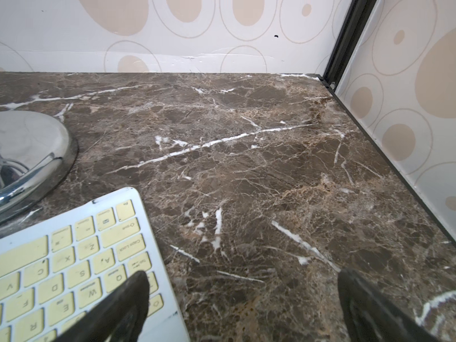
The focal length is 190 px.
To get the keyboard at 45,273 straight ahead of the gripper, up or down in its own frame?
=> Move down.
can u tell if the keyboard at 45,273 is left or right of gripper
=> Hmm, left.
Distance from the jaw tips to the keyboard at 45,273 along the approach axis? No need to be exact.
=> It's 32 millimetres.
